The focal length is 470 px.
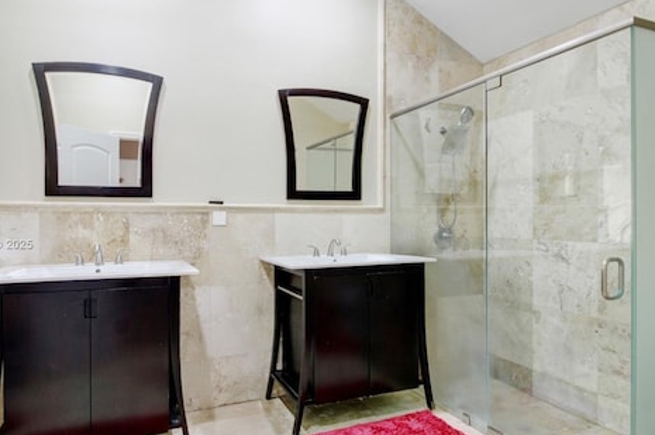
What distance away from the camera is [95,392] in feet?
6.55

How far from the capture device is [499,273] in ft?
9.33

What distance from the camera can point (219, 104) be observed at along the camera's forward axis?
2879 millimetres

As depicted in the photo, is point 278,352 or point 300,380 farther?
point 278,352

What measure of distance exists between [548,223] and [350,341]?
1.37 m

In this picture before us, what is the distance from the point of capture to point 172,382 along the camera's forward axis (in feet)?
7.40

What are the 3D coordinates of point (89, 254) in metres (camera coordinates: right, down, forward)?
(-1.32, 0.20, 2.52)

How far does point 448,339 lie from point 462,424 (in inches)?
20.8

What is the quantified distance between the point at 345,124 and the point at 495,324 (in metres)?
1.60

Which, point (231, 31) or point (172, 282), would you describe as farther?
point (231, 31)

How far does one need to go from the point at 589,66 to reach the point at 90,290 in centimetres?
259

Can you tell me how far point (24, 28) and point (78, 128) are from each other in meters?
0.57

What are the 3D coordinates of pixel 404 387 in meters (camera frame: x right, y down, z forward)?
(0.45, 0.99, 2.68)

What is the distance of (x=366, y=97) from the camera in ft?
10.9

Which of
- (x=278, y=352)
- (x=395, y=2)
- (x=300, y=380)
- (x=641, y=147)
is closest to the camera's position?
(x=641, y=147)

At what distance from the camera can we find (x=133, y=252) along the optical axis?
262 centimetres

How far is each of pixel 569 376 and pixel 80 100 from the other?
3.20 m

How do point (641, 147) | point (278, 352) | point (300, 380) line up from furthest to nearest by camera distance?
point (278, 352) → point (300, 380) → point (641, 147)

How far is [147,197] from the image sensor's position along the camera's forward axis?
266 cm

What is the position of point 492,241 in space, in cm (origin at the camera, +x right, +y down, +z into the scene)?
(97, 15, 281)

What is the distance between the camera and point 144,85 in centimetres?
268

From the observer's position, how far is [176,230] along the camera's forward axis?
107 inches
